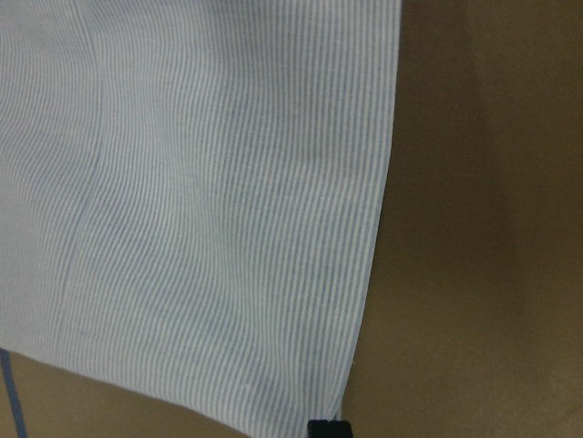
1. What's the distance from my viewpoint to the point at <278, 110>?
0.171 m.
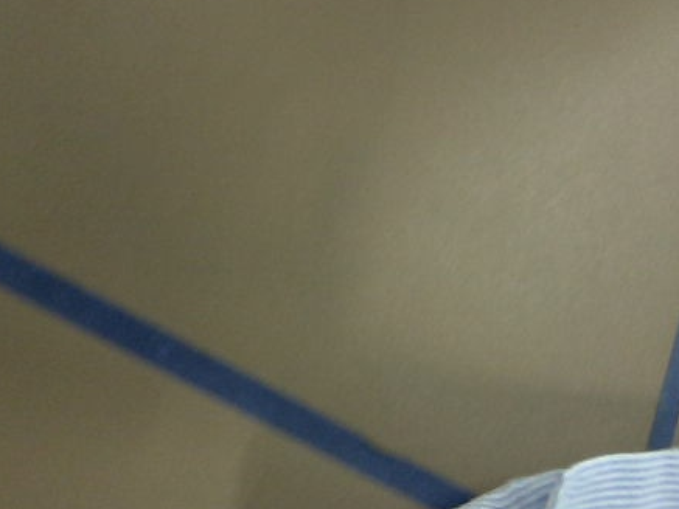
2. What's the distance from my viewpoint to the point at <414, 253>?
0.240 m.
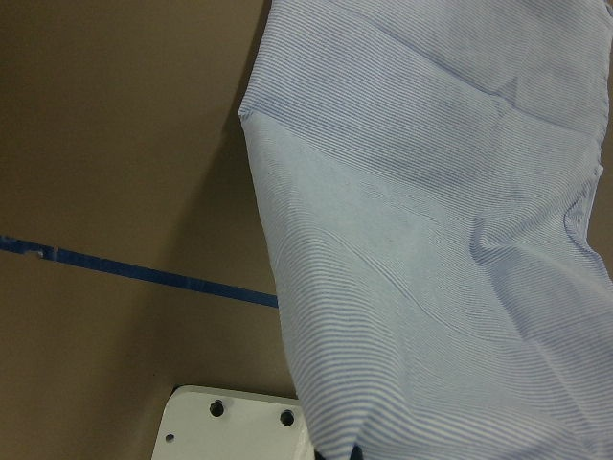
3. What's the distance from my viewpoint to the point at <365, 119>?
0.345 m.
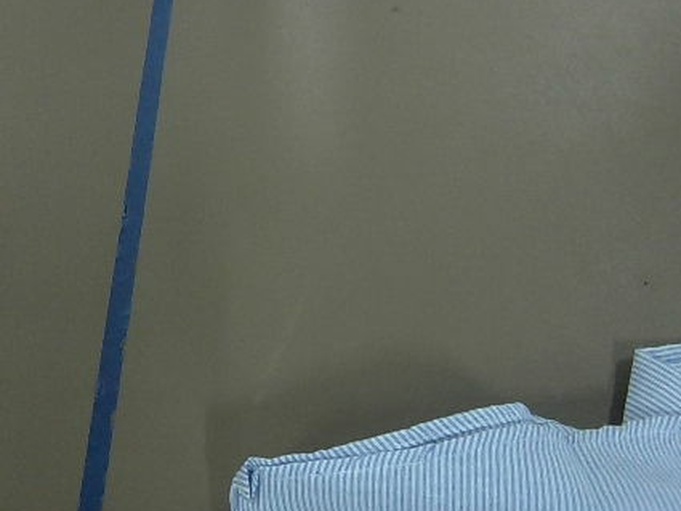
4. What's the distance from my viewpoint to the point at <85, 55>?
0.368 m.
